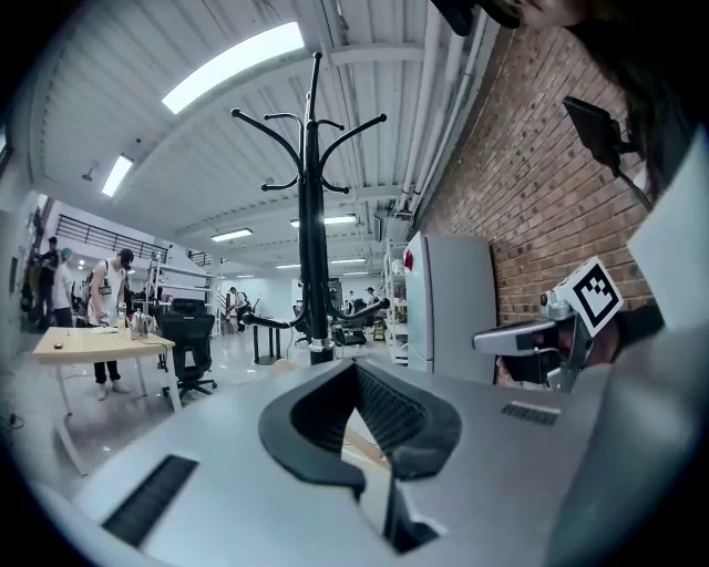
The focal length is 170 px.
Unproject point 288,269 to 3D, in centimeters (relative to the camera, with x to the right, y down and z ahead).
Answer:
(-170.6, -32.8, 409.6)

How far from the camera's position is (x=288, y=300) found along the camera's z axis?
399.5 cm

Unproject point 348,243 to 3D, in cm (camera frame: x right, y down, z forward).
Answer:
(-16.7, -97.9, 406.1)

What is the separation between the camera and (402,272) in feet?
8.128

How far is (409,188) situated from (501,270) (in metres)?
1.689

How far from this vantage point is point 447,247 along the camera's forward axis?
1.050m

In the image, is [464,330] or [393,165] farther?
[393,165]

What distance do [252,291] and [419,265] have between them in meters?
4.343

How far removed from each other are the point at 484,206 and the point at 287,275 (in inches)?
161.70

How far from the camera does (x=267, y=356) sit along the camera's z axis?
113.36 inches

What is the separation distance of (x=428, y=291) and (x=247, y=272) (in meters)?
4.498

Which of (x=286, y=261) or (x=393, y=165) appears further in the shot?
(x=286, y=261)

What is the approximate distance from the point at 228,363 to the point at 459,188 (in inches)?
162.47

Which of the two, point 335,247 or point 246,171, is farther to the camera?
point 335,247

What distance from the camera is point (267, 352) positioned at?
307.1 cm

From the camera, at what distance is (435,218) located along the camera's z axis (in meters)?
2.217

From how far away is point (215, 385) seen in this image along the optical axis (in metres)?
1.515

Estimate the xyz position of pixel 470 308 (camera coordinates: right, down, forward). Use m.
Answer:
(0.774, 0.176, 0.987)

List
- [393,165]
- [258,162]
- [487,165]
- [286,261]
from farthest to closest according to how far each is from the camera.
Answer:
[286,261] → [393,165] → [258,162] → [487,165]

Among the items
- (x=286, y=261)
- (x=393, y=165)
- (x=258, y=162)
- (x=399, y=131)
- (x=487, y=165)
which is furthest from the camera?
(x=286, y=261)

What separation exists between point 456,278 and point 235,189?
331.1 cm

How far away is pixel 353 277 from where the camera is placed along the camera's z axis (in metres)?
4.264

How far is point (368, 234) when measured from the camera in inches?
160.28
